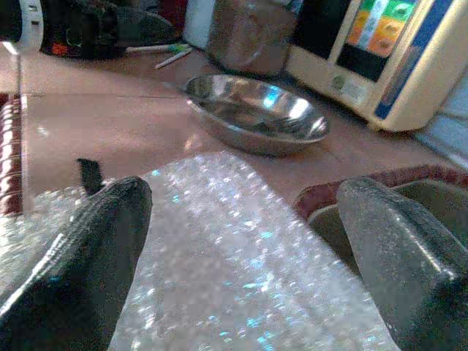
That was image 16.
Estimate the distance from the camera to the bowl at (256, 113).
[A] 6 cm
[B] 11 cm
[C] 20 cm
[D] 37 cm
D
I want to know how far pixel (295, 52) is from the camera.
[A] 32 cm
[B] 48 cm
B
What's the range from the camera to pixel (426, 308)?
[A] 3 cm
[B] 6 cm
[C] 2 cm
B
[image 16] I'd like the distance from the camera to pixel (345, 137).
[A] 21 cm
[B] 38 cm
B
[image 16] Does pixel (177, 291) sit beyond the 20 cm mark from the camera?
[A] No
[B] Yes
A
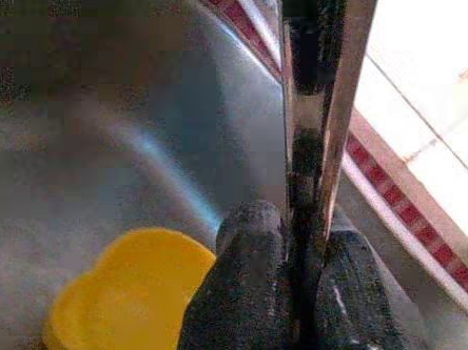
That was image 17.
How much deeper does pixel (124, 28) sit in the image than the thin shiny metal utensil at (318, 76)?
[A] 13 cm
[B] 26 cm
B
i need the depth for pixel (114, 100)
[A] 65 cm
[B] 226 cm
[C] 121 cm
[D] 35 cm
D
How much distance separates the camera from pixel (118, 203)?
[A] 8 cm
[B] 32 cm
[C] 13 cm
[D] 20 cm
B
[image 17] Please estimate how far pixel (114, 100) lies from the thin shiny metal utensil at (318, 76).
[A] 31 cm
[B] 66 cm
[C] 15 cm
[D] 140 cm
A
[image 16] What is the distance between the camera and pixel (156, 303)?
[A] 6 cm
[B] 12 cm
B
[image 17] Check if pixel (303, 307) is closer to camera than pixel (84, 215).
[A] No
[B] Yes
B
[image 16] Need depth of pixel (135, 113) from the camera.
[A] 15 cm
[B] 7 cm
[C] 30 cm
C
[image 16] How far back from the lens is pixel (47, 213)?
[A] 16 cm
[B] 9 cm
A
